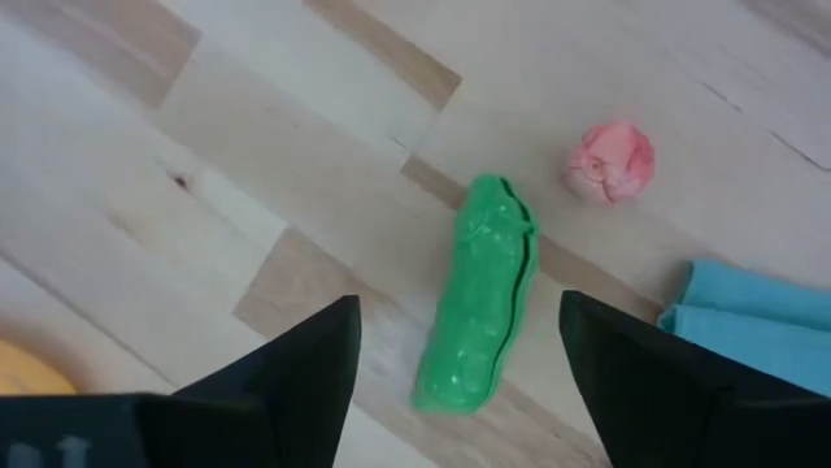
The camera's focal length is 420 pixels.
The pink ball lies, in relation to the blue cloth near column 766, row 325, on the left side of it in the image.
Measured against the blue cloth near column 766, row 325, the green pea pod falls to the left in the image.
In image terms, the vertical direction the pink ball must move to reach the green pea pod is down.
